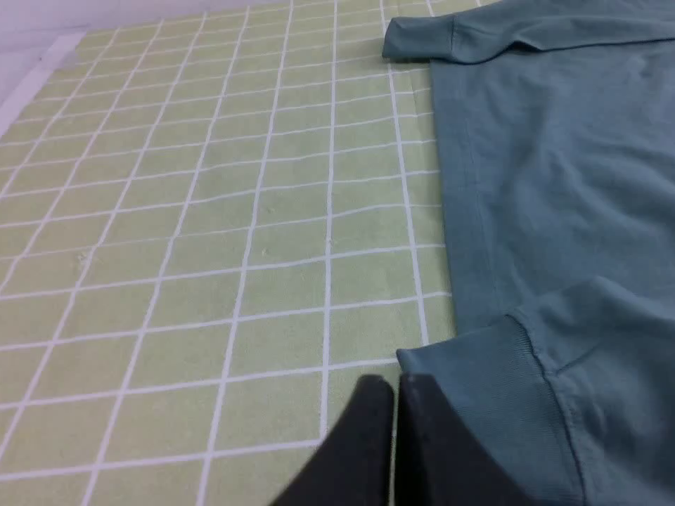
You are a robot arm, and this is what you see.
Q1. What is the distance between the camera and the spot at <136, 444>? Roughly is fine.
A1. 28 centimetres.

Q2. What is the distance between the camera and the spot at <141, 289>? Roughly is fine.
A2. 37 centimetres.

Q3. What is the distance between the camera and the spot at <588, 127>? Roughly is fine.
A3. 42 centimetres.

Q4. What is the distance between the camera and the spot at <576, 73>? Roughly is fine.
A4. 48 centimetres.

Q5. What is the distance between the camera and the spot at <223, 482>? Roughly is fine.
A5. 26 centimetres.

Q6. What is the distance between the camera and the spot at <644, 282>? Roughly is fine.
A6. 30 centimetres.

